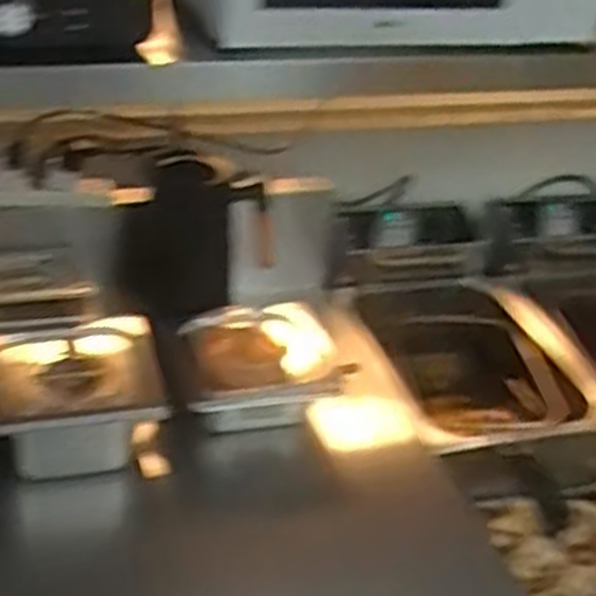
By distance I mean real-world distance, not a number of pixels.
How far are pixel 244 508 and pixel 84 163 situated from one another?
0.451 meters

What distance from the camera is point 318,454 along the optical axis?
1.077 metres

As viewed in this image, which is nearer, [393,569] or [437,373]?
[393,569]

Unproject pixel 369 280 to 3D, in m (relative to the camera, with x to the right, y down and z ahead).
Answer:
(0.099, -0.027, 1.348)

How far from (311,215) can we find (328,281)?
0.347 ft

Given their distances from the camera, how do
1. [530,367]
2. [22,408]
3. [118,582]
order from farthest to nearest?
[530,367] → [118,582] → [22,408]

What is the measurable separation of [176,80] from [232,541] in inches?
19.55

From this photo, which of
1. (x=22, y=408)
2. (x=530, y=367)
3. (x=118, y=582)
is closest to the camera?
(x=22, y=408)

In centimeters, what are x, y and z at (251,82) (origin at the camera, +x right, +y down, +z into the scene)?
(-4.9, -22.8, 98.1)

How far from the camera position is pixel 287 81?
999 mm

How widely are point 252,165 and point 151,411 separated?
0.378m

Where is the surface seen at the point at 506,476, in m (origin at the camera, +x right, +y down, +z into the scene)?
(0.245, 0.208, 1.184)

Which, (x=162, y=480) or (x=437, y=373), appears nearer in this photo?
(x=162, y=480)

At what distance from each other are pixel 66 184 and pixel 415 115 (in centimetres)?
51.1

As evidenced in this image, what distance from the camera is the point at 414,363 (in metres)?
1.364

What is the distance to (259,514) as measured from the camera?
3.454ft

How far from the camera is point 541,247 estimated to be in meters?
1.436

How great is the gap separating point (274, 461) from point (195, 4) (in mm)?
498

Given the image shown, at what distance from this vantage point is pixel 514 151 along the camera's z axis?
1.481 metres

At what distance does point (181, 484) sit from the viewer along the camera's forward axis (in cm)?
102.8

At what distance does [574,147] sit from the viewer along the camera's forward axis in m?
1.570

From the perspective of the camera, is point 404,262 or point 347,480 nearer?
point 347,480

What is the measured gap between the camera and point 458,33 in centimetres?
97.7
